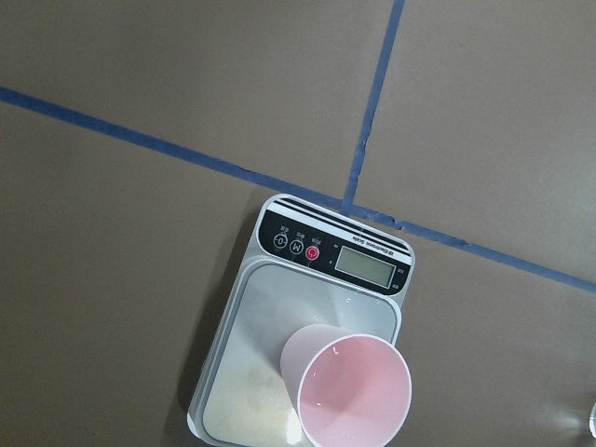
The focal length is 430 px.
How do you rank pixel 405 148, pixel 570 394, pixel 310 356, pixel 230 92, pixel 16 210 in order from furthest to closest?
pixel 570 394 > pixel 405 148 > pixel 230 92 > pixel 16 210 > pixel 310 356

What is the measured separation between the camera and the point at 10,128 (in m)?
0.322

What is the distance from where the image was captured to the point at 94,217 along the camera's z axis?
33.7 centimetres

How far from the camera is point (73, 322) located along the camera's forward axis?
0.332m

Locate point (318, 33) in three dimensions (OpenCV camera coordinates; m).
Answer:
(0.017, -0.172, 0.385)

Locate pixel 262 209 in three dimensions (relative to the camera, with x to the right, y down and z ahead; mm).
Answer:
(-30, -14, 356)

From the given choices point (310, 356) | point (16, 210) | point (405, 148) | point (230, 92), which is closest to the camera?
point (310, 356)

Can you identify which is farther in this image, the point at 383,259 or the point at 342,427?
the point at 383,259

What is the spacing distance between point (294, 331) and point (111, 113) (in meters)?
0.226

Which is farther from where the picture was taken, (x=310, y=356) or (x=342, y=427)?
(x=342, y=427)

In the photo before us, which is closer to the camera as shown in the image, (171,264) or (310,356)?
(310,356)

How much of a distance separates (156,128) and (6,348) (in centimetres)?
20.1

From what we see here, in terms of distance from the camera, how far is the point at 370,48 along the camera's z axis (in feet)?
1.308

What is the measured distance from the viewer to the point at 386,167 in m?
0.404

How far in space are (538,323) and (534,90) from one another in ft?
0.796

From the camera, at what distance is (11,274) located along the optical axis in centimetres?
32.2

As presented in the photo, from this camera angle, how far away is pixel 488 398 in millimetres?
435

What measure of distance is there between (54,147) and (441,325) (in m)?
0.372

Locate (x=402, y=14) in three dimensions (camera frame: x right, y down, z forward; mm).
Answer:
(98, -199, 407)

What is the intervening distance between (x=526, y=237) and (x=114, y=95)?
41.1cm

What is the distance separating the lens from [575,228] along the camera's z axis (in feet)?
1.524

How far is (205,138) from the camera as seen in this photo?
1.180 ft

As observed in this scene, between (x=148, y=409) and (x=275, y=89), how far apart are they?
285 millimetres
